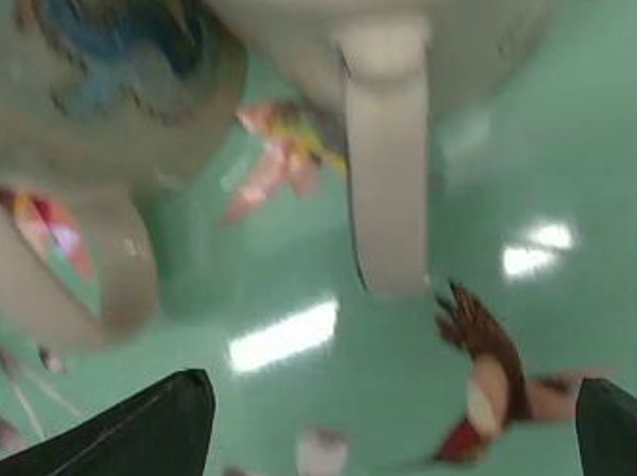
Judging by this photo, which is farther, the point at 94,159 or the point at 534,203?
the point at 534,203

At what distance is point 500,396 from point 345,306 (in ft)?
0.188

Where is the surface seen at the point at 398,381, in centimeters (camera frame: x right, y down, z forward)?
(2.6, 4.6, 23.8)

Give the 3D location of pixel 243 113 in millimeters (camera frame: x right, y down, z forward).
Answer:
(-23, -39, 249)

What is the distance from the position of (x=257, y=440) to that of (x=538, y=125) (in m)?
0.136

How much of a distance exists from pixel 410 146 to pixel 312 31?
28 mm

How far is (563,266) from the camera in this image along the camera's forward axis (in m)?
0.229

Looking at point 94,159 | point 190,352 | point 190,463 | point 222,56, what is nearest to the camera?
point 190,463

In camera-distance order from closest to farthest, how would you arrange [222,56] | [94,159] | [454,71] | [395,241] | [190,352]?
[395,241], [454,71], [94,159], [222,56], [190,352]

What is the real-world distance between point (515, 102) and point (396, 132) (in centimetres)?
10.0

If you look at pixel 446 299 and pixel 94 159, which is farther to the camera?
pixel 446 299

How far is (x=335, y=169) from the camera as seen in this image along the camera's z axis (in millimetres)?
243

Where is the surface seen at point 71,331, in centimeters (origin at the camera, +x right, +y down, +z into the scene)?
(-5.9, 2.3, 19.0)

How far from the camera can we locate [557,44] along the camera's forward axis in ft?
0.757

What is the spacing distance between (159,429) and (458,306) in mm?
131

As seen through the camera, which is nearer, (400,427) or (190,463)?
(190,463)

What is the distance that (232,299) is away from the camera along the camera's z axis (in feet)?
0.817

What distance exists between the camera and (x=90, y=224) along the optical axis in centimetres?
22.5

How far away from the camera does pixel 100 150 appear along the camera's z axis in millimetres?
199

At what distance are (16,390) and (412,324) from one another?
13.6 centimetres

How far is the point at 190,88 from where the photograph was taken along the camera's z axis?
214mm

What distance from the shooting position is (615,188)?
226 millimetres

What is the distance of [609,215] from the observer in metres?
0.227
